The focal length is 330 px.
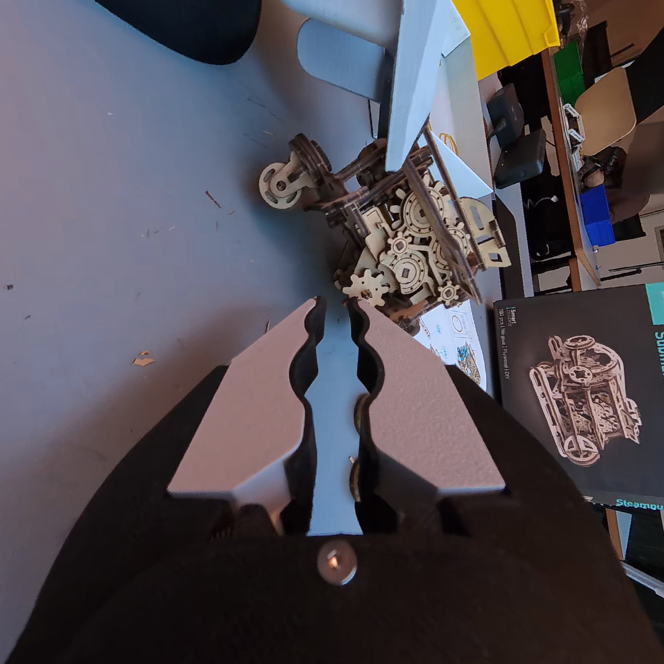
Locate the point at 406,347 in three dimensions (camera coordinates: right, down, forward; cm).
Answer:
(2.3, 0.5, 10.2)

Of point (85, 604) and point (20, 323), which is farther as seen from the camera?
point (20, 323)

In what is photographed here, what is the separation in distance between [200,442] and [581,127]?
2367 mm

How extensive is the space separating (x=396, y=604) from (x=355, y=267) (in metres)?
0.14

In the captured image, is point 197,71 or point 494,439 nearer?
point 494,439

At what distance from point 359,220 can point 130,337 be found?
95 millimetres

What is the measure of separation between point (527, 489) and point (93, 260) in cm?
13.7

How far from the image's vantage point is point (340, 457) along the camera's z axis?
181 mm

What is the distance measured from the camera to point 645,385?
0.951 ft

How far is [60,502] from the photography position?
99 mm

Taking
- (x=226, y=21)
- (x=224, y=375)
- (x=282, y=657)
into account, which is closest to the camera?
(x=282, y=657)

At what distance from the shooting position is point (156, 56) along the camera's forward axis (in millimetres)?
137

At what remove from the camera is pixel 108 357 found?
112mm

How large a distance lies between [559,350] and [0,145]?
1.322 feet

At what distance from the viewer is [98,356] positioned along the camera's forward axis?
11.0cm

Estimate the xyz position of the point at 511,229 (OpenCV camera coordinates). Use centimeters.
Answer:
(27.7, -15.8, 50.5)

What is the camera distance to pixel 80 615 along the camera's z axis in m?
0.05

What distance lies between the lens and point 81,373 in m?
0.11

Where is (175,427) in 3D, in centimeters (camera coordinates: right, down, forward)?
(-3.6, 2.2, 7.8)

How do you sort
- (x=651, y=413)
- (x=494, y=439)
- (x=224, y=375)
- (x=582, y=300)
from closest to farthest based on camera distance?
1. (x=494, y=439)
2. (x=224, y=375)
3. (x=651, y=413)
4. (x=582, y=300)

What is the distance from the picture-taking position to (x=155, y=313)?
0.12 meters

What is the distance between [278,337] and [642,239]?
4962 millimetres

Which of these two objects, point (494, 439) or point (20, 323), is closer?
point (494, 439)
